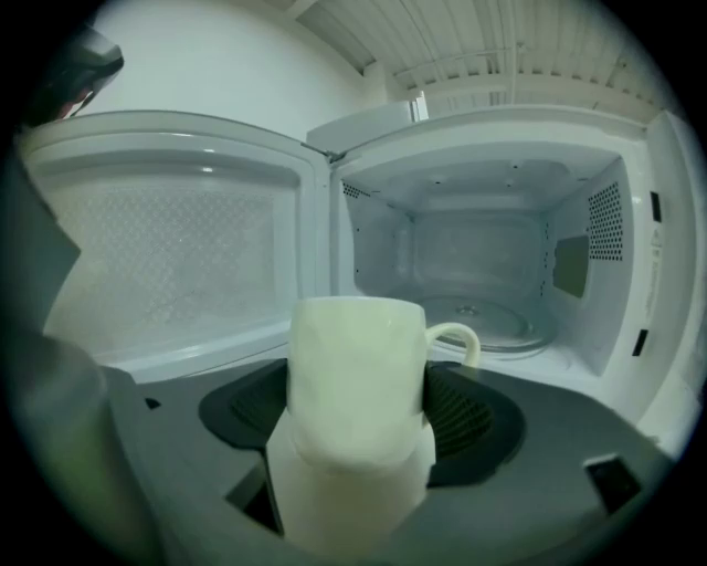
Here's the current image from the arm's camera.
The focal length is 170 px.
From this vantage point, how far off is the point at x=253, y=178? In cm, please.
13.0 centimetres
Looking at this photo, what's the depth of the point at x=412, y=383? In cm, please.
6.8 centimetres
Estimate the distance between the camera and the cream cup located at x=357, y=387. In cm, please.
6.0 centimetres
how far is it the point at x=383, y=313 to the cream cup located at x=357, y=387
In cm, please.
3.2 centimetres
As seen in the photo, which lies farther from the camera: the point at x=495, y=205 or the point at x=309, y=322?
the point at x=495, y=205
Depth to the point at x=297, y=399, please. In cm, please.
6.8 centimetres
